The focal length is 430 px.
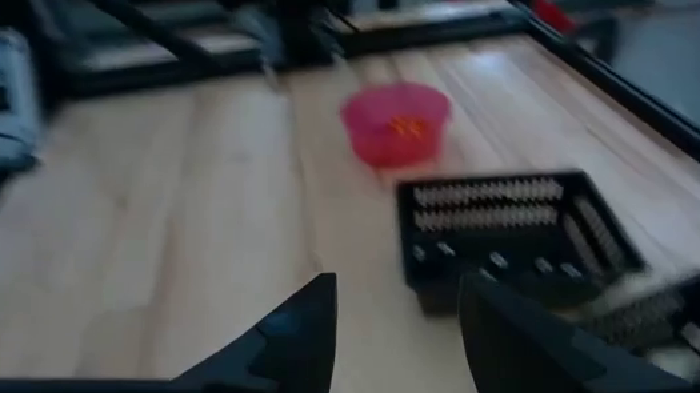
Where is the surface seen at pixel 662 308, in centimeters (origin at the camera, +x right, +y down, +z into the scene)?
(18.9, 6.8, 25.5)

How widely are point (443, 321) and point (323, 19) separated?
500mm

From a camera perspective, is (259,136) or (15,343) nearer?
(15,343)

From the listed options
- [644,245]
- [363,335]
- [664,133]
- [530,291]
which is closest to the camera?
[530,291]

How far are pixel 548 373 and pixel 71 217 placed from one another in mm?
490

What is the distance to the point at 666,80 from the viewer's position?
204.5 centimetres

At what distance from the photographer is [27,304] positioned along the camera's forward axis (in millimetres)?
357

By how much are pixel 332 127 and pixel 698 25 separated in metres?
2.926

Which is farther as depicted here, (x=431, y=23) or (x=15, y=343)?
(x=431, y=23)

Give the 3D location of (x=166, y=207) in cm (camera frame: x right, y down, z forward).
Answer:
(-18.7, 1.1, 44.1)

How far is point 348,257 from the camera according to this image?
366 millimetres

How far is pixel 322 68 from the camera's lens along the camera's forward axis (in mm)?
660

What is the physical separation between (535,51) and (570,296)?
1.553 ft

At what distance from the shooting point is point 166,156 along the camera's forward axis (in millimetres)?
513

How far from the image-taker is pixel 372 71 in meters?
0.638

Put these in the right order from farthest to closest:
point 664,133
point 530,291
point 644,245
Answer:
point 664,133, point 644,245, point 530,291

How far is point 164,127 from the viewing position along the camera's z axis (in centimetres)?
56.6

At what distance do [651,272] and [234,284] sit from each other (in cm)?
33.0

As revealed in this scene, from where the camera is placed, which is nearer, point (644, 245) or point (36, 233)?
point (644, 245)

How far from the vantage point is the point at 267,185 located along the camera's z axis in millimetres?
453

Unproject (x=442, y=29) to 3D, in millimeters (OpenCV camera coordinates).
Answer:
(147, -266, 699)

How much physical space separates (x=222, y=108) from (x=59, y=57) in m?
0.252

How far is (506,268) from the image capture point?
1.088ft
